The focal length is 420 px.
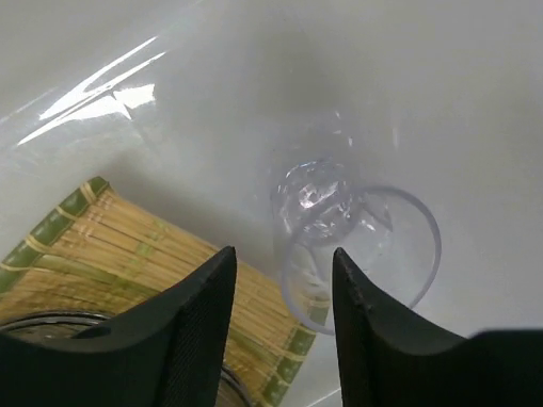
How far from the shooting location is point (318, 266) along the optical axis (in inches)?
9.42

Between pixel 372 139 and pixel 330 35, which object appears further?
pixel 372 139

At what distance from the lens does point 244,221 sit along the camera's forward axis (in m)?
0.225

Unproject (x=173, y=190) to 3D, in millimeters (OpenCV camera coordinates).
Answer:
(-49, -7, 212)

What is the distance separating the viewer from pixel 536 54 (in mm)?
217

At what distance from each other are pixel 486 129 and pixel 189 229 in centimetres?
17.4

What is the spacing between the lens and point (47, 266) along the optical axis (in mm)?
181

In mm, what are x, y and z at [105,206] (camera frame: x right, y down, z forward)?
(-70, 1, 182)

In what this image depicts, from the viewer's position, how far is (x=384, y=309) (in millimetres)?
89

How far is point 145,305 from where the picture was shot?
9.5 centimetres

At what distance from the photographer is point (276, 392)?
0.729ft

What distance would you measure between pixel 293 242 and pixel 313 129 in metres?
0.063

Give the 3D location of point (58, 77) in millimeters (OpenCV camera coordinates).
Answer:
(-92, -55, 186)

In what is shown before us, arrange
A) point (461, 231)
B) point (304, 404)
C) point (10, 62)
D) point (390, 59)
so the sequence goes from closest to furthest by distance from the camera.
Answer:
point (10, 62) < point (390, 59) < point (461, 231) < point (304, 404)

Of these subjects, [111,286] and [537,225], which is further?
[537,225]

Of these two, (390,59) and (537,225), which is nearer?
(390,59)

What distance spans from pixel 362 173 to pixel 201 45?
104 millimetres

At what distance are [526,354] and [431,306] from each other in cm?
25.9

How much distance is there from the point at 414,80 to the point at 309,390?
0.207 metres

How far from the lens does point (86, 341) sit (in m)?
0.069

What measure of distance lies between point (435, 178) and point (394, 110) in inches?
1.95

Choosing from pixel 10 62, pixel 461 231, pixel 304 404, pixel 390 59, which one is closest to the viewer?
pixel 10 62

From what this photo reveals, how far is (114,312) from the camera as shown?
194 mm
